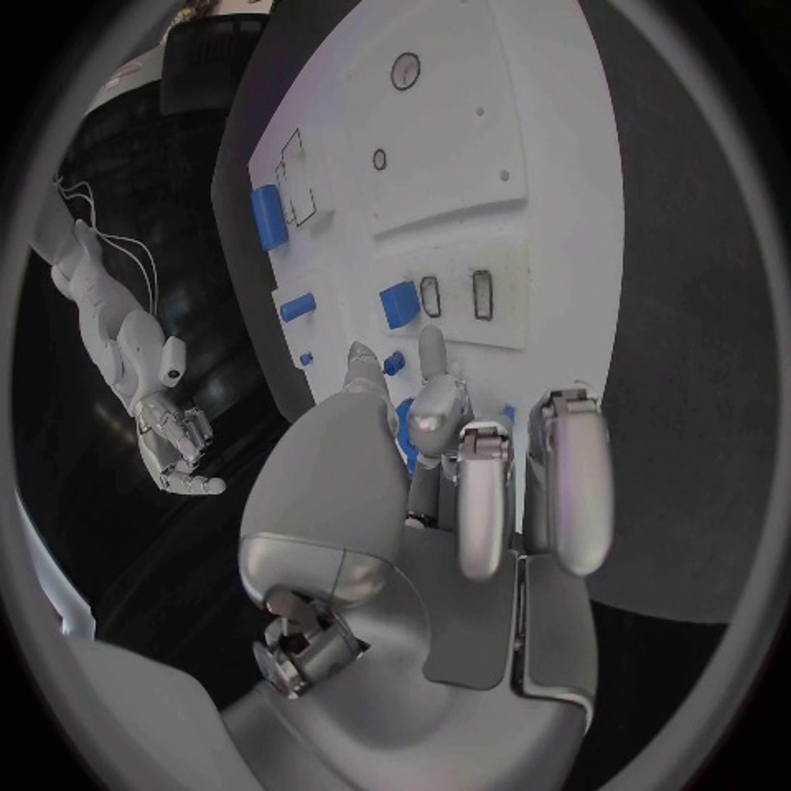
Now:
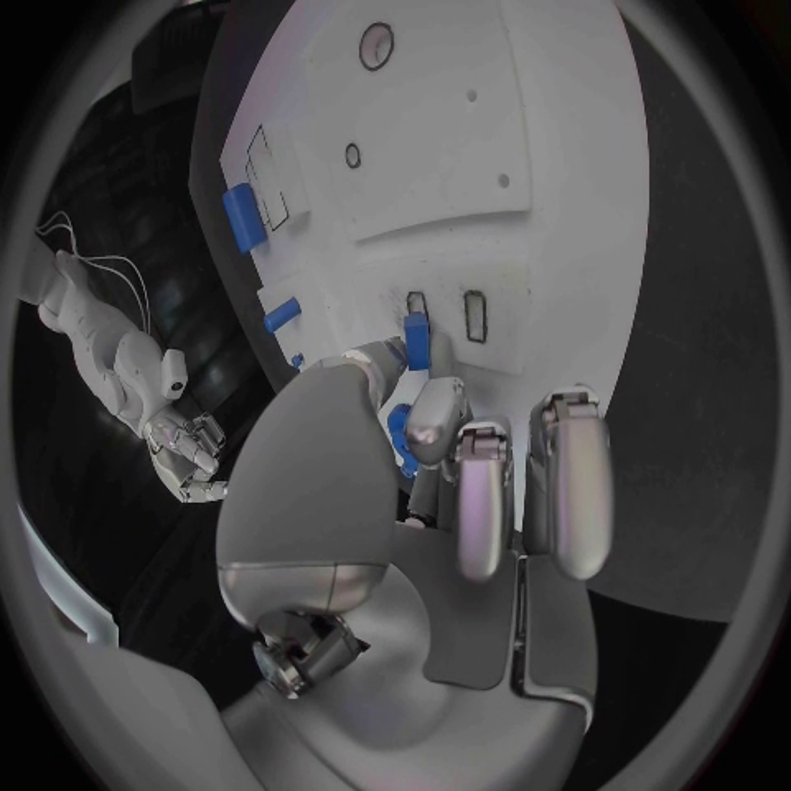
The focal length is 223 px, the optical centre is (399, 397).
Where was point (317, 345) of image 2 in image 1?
[328, 343]
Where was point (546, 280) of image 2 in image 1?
[543, 259]
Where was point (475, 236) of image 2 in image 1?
[481, 226]
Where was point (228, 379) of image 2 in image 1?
[227, 395]
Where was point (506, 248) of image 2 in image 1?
[508, 234]
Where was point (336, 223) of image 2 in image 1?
[358, 221]
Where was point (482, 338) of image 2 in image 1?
[488, 315]
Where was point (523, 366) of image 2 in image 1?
[526, 341]
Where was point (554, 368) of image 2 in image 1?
[555, 341]
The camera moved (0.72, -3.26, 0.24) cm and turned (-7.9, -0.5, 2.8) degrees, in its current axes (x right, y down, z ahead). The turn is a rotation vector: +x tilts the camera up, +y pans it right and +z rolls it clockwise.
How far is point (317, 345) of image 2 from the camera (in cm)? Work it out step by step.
Same point in image 1: (328, 343)
Lens distortion: too large to triangulate
Depth by eye ≈ 22.6 cm
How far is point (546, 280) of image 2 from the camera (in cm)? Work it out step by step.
Same point in image 1: (543, 259)
Lens distortion: too large to triangulate
Depth by eye ≈ 8.3 cm
